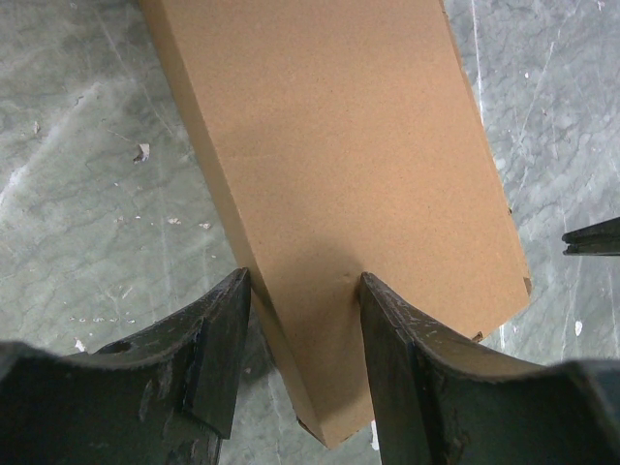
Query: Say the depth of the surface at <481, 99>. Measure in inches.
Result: 9.4 in
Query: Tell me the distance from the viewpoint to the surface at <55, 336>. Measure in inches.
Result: 5.2 in
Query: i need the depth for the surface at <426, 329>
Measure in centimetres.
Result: 9.0 cm
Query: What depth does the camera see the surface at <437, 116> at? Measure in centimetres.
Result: 17.2 cm
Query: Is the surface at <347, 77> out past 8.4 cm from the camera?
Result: yes
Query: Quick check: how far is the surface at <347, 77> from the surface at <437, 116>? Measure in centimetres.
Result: 4.8 cm
